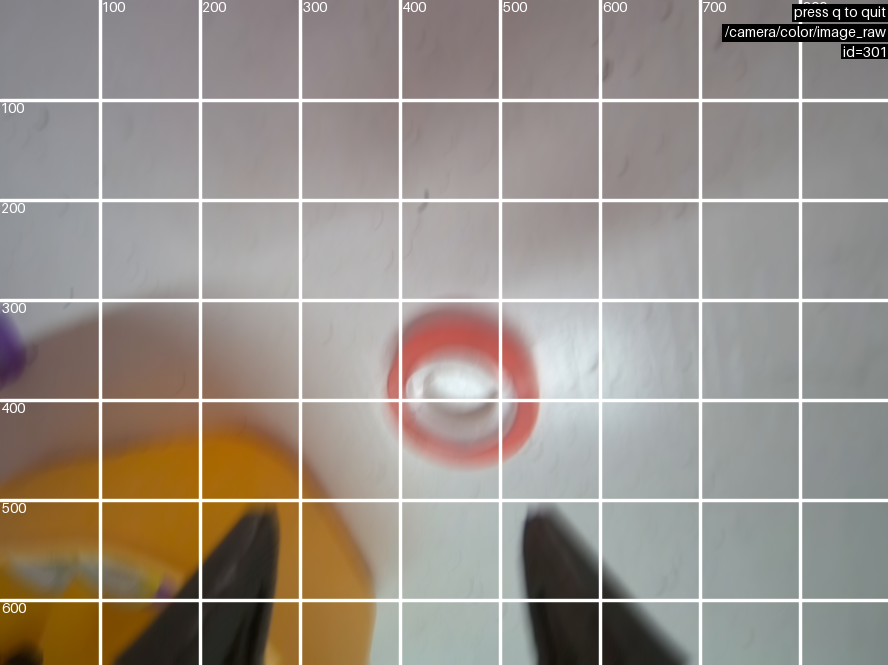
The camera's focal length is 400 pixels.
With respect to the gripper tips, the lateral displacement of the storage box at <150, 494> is 0.100 metres to the left.
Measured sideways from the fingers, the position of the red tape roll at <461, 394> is 0.018 metres to the right.
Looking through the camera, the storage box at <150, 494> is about 0.153 metres away.
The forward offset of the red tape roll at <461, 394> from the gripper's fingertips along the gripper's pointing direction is 0.057 metres.
